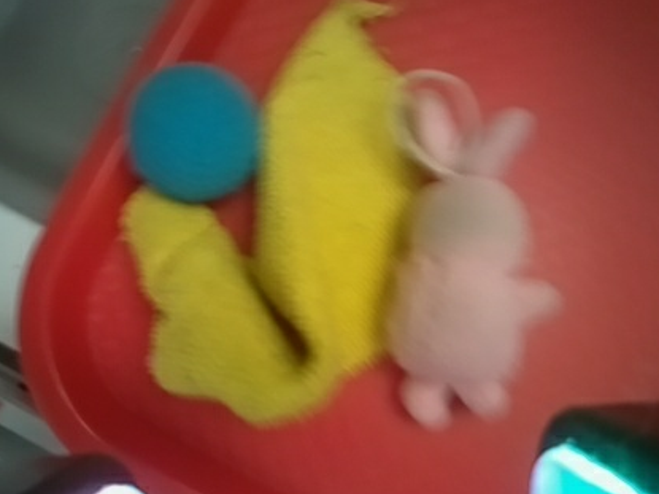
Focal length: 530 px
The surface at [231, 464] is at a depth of 6.7in.
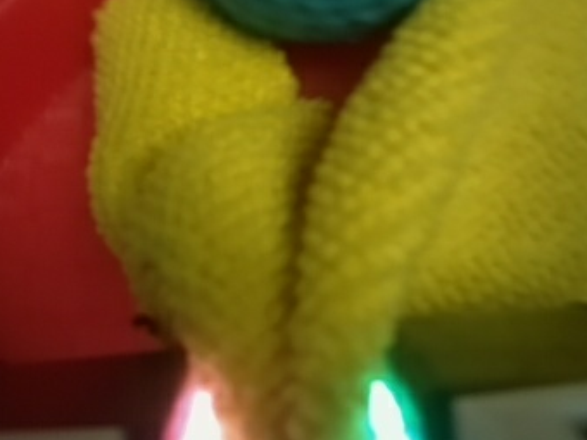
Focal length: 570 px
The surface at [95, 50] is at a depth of 3.4in.
